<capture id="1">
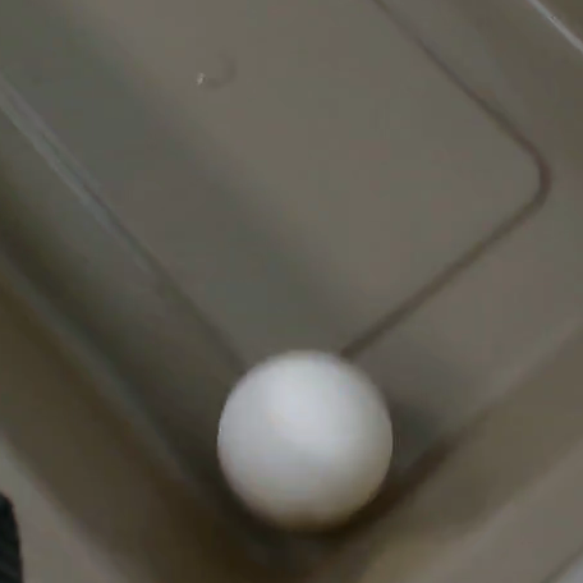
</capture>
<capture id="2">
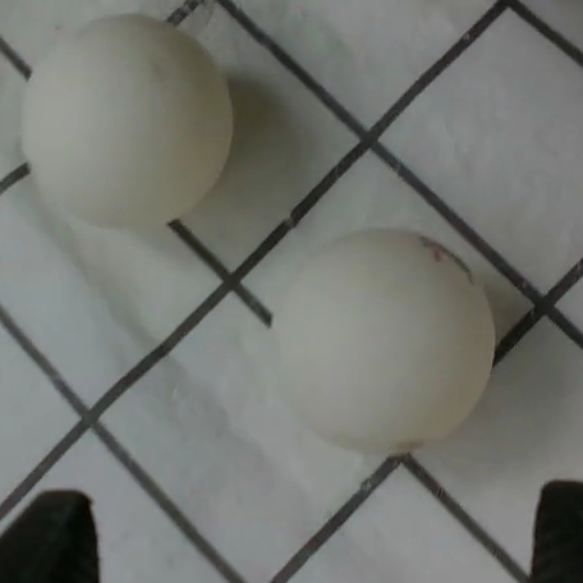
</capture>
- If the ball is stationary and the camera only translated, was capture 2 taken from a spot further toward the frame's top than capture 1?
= no
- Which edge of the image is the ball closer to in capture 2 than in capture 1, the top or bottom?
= top
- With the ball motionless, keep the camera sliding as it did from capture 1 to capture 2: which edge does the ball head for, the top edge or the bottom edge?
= the top edge
